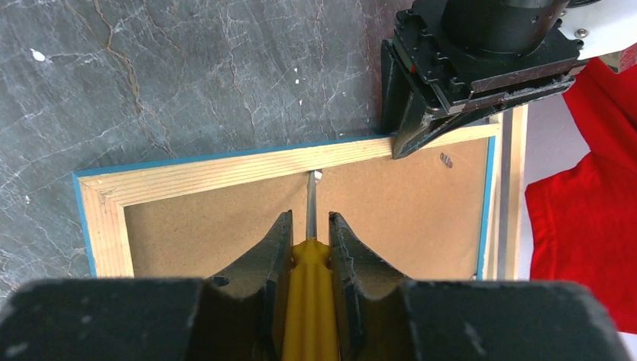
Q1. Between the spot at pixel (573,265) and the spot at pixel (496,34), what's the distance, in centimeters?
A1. 28.3 cm

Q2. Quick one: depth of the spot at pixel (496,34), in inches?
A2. 6.7 in

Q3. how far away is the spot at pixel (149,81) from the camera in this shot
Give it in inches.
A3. 6.3 in

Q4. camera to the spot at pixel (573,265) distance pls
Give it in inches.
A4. 13.1 in

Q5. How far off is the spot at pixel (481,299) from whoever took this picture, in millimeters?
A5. 32 mm

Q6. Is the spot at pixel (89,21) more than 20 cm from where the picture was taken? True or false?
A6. False

